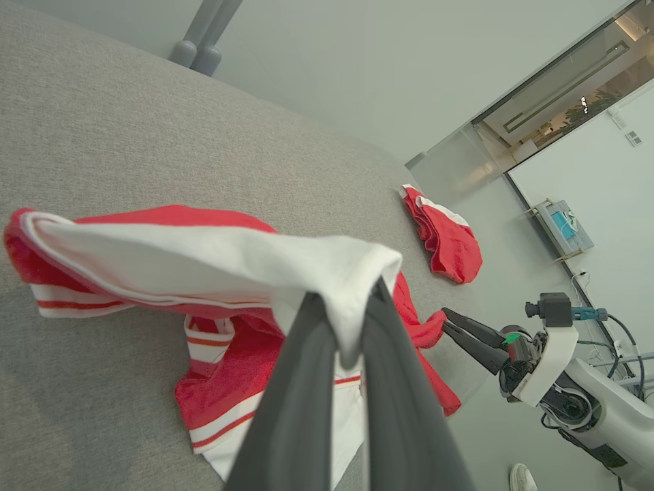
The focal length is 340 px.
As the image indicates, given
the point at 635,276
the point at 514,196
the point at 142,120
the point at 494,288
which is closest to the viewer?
the point at 142,120

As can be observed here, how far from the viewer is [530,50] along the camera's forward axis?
93.6cm

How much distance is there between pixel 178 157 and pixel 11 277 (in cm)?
15.3

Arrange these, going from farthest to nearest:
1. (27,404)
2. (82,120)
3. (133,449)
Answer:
1. (82,120)
2. (133,449)
3. (27,404)

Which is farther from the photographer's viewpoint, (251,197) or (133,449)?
(251,197)

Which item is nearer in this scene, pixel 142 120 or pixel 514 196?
pixel 142 120

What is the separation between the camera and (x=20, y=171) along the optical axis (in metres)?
0.20

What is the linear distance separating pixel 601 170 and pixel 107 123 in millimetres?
4077

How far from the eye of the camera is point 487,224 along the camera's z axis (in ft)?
8.37

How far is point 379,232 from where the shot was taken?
0.47 metres

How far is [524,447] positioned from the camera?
1.18 meters

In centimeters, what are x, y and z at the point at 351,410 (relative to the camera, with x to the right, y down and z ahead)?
(2.2, 14.7, 29.9)

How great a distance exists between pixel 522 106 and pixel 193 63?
14.869 ft

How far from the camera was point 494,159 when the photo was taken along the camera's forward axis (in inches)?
156.85

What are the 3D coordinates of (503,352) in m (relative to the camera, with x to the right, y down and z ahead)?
(0.198, 0.120, 0.370)

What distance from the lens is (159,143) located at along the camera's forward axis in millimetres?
283

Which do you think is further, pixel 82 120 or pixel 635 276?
pixel 635 276

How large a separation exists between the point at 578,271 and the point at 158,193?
4.00 metres

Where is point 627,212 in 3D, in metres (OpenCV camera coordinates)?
(2.822, -0.308, 2.987)

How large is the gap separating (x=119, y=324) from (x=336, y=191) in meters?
0.30

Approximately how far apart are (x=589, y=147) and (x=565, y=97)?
93.5 centimetres

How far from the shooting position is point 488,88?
3.439ft

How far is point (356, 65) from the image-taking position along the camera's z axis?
79.5cm
